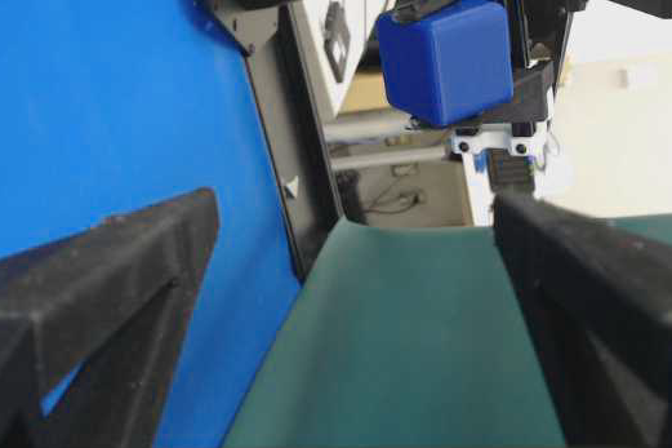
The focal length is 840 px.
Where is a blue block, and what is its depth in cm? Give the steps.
Pixel: (446, 62)
Edge pixels: (383, 72), (509, 54)
Size in pixels = sqrt((509 - 383)**2 + (72 - 54)**2) = 127 px
Real size ~ 5.1 cm
Depth = focal length * real size / size in pixels = 840 * 5.1 / 127 = 33.7 cm
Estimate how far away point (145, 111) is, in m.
0.62
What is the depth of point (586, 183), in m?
3.42
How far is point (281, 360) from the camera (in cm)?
78.9
